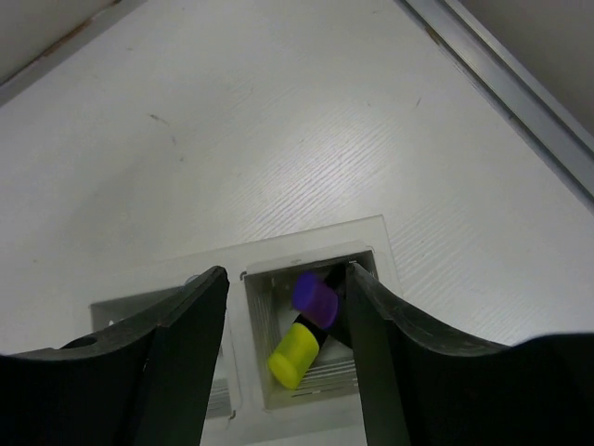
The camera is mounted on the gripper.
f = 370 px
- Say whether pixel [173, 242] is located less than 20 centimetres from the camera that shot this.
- no
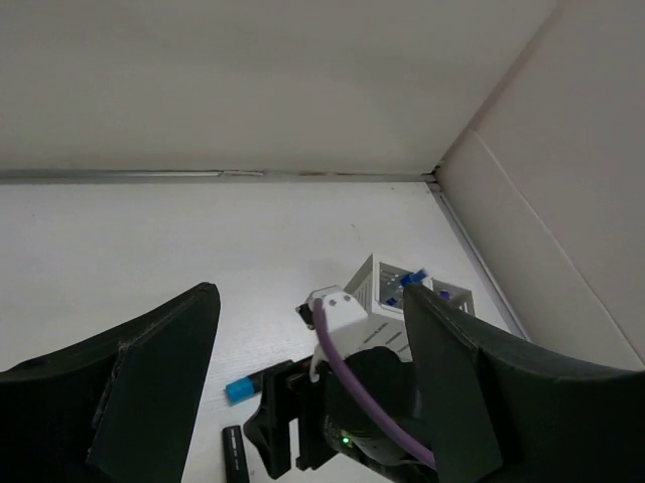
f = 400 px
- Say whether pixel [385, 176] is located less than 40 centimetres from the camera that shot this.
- no
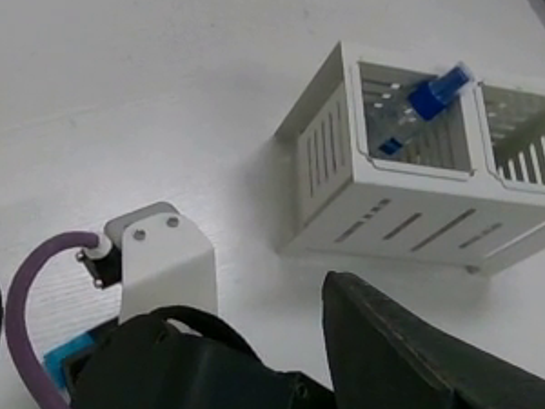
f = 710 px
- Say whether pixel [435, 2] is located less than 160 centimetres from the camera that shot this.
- yes
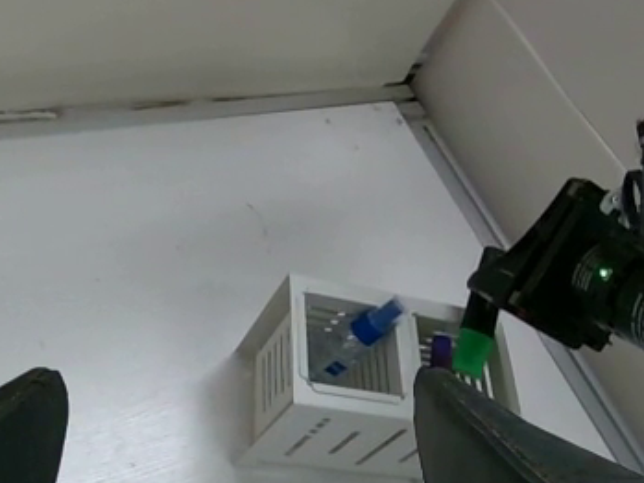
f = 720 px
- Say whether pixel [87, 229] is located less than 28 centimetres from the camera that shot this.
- no
